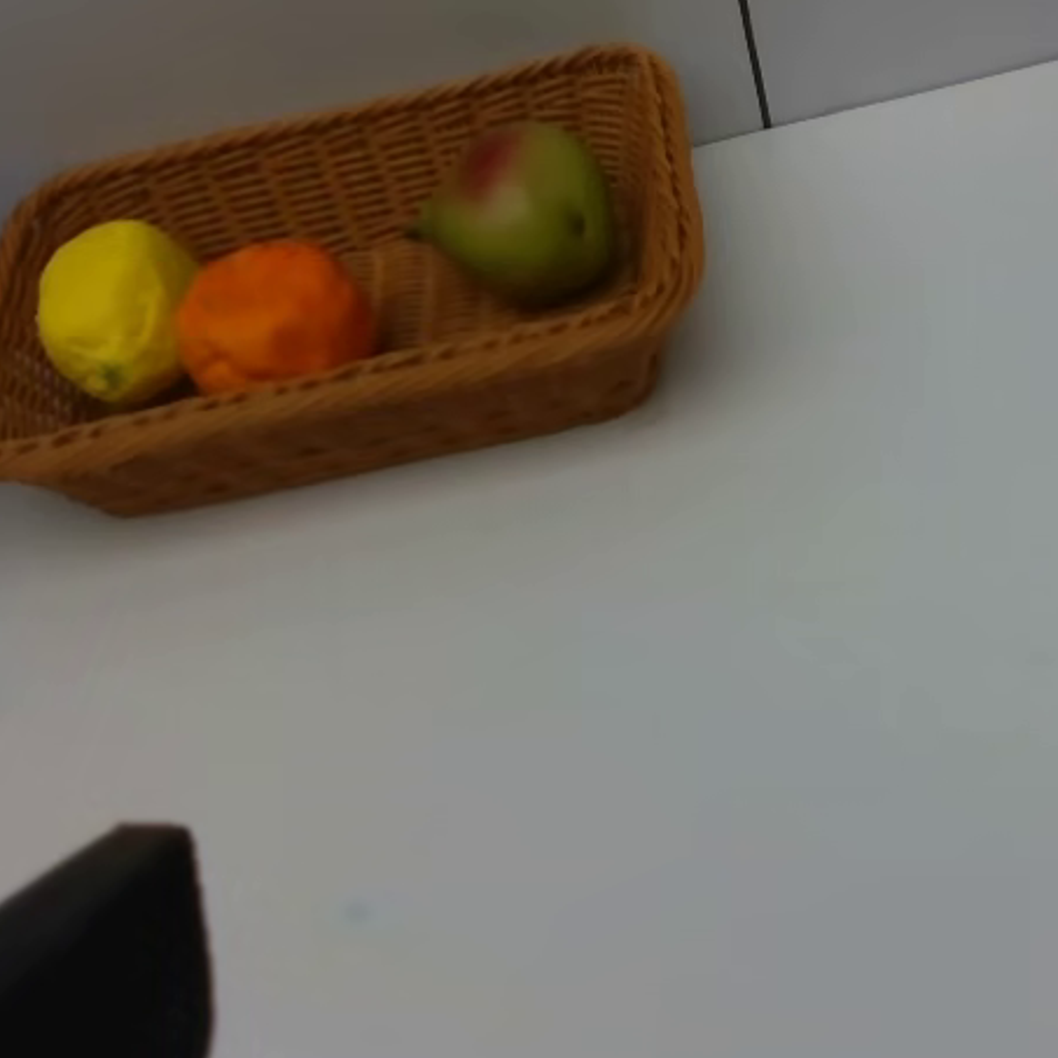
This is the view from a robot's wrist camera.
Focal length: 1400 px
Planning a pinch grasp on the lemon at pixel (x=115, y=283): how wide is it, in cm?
5.3 centimetres.

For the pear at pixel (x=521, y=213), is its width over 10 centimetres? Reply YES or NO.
NO.

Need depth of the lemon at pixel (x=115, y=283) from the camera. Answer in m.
0.559 metres.

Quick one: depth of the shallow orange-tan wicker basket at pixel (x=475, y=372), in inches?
19.4 inches.

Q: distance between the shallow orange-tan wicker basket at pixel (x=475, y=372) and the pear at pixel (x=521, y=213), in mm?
86 millimetres.

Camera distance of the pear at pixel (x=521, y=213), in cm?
54.7 centimetres.

